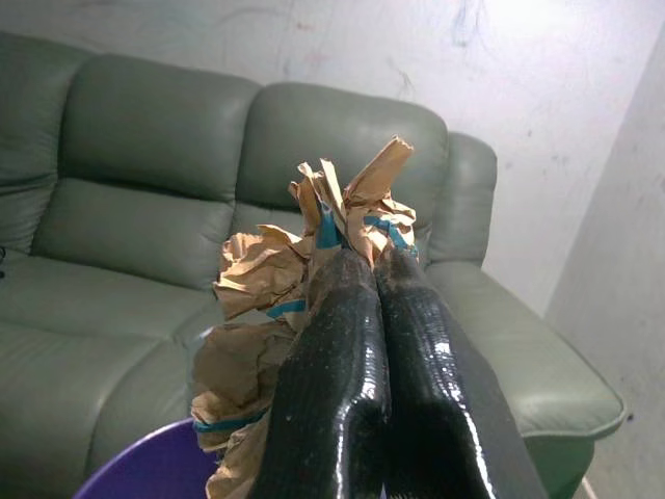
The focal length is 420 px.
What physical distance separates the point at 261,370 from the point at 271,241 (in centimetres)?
3.8

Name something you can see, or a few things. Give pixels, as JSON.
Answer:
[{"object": "paper wad", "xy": [302, 281]}]

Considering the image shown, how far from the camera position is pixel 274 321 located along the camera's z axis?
12.5cm

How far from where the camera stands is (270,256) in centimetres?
12.4

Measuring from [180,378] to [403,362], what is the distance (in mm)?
783

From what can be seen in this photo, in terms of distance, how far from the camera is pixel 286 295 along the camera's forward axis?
0.124 meters

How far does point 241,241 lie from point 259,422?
53 mm

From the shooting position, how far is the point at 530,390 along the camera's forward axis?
0.668 meters

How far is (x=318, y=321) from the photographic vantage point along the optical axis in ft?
0.219

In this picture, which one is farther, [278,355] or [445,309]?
[278,355]

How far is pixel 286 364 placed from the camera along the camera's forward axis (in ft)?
0.206

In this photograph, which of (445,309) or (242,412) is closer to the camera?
(445,309)

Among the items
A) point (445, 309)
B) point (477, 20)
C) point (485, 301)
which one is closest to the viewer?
point (445, 309)

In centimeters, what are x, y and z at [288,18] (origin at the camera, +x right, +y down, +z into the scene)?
(-12.7, -66.2, 122.9)

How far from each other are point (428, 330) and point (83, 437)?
2.552ft

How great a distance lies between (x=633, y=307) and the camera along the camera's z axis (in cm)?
102.4

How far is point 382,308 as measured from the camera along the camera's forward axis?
7.4cm

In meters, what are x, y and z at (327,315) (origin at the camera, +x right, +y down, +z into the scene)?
(-0.001, 0.011, 0.067)
